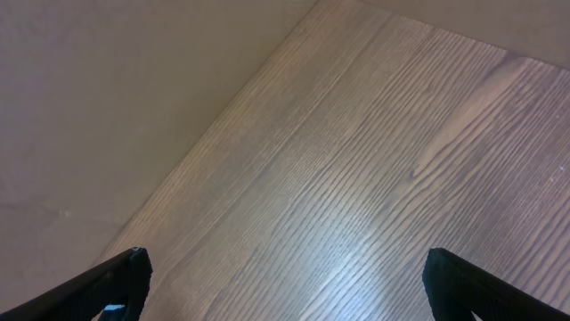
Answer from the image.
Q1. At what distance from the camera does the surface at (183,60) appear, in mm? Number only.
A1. 485

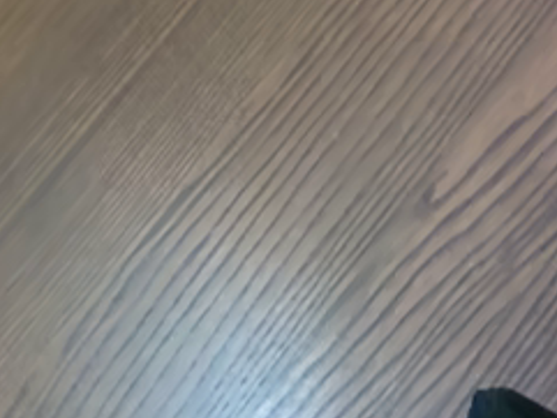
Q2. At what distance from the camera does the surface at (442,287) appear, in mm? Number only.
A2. 454

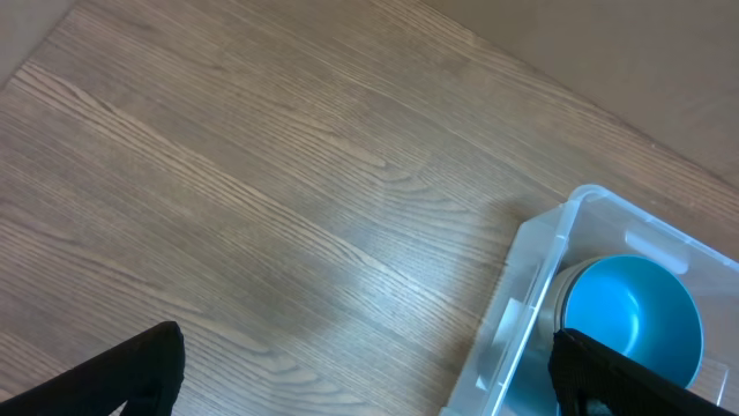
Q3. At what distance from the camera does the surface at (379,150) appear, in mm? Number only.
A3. 522

